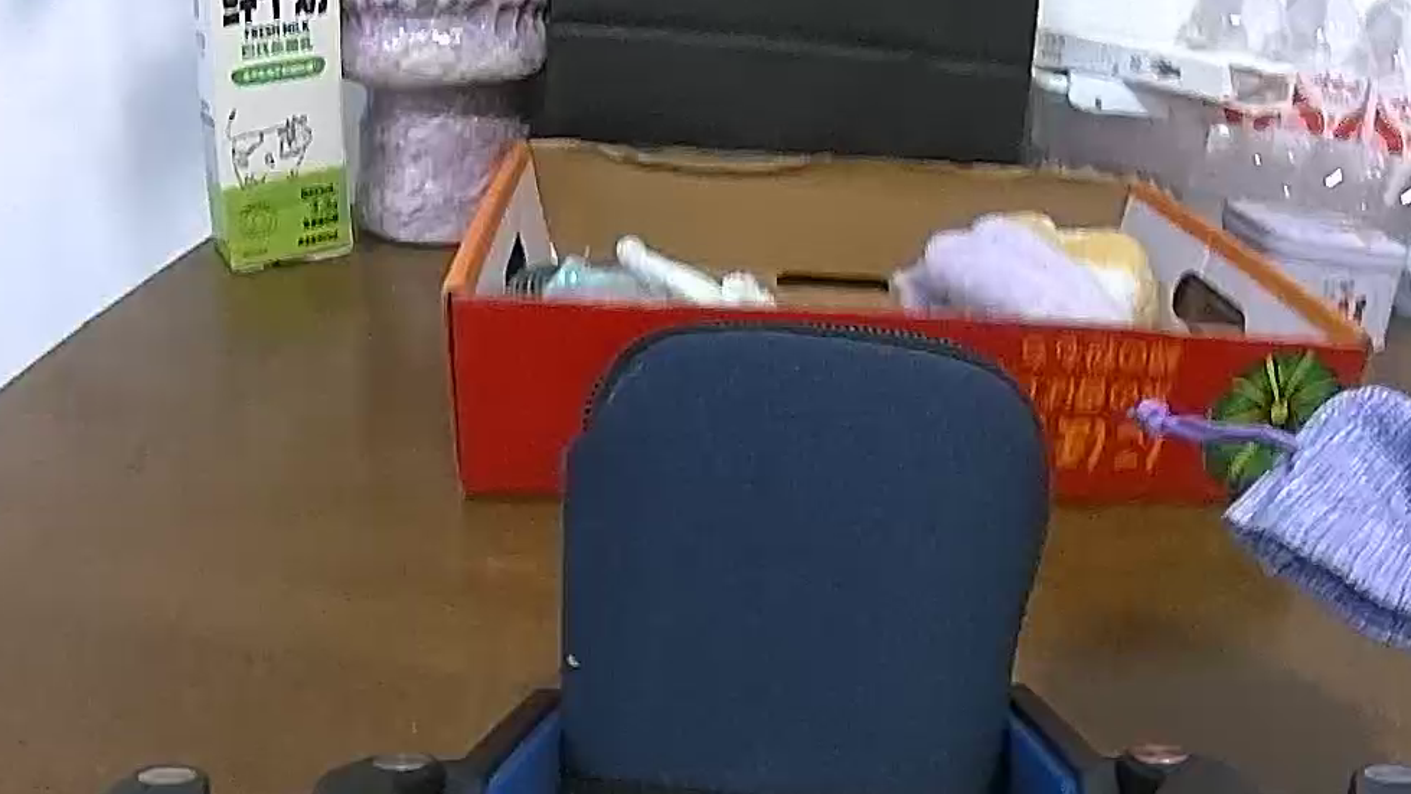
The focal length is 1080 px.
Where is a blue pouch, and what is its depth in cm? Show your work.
Location: (800, 639)
Edges: (561, 672), (1008, 706)
Apparent size = sqrt((1008 - 561)**2 + (706 - 672)**2) = 448 px
Physical size ~ 5.8 cm
Depth = focal length * physical size / apparent size = 1080 * 5.8 / 448 = 14.0 cm
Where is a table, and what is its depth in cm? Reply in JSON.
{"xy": [214, 523], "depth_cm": 31.7}
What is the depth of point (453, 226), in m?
0.57
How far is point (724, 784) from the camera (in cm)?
13.1
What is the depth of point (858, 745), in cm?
13.2
